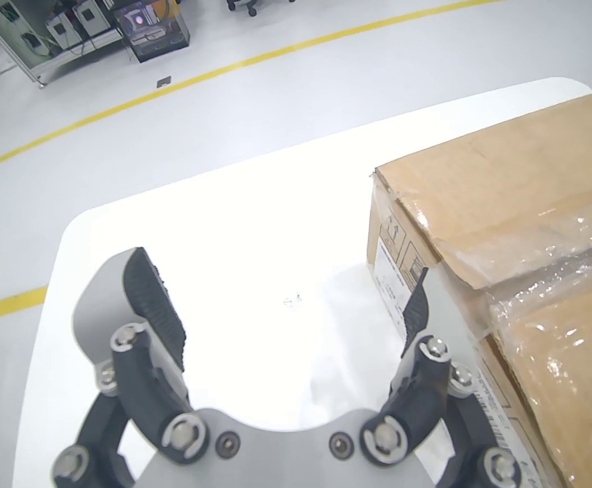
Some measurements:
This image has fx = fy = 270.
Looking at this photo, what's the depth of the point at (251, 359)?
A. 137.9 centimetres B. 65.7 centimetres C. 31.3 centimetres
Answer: C. 31.3 centimetres
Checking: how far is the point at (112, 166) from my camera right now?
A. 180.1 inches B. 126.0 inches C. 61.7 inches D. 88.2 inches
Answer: C. 61.7 inches
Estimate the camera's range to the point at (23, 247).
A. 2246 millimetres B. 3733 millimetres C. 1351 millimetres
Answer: C. 1351 millimetres
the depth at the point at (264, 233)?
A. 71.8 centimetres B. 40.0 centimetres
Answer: B. 40.0 centimetres
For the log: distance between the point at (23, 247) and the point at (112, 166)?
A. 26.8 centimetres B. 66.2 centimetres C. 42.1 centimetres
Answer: B. 66.2 centimetres
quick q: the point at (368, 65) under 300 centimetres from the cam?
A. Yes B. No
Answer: A. Yes
